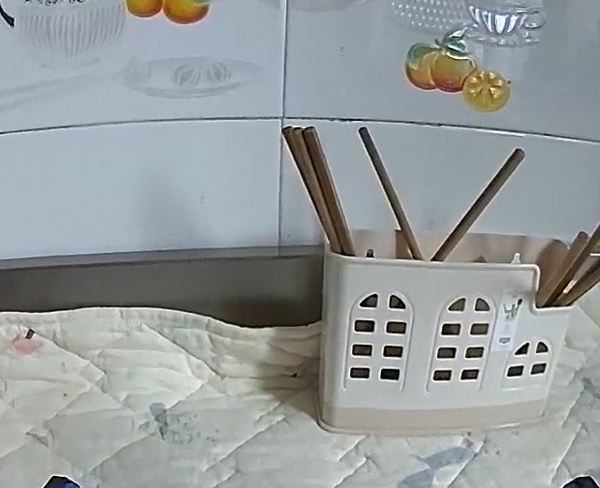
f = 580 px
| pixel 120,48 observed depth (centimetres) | 42 |
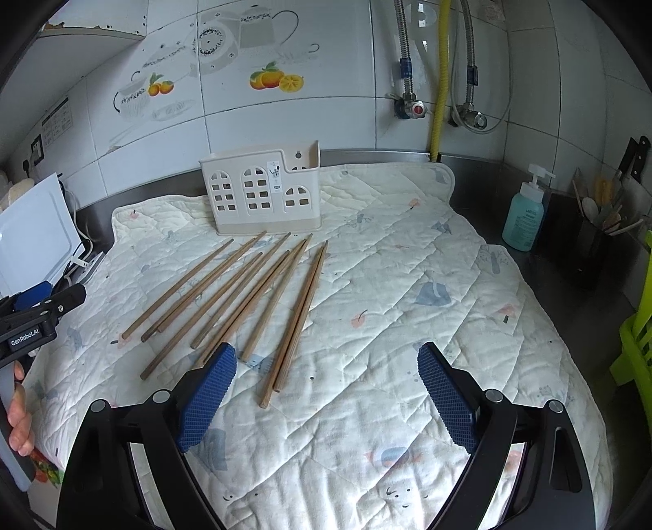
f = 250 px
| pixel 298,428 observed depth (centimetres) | 17 |
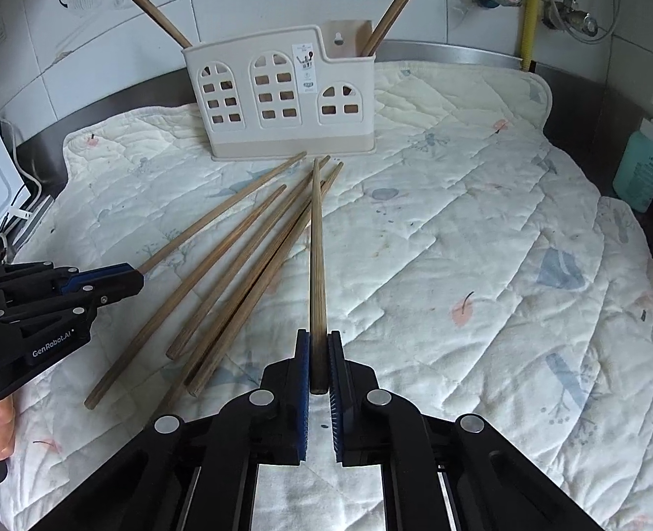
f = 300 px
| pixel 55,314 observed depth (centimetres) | 11 |
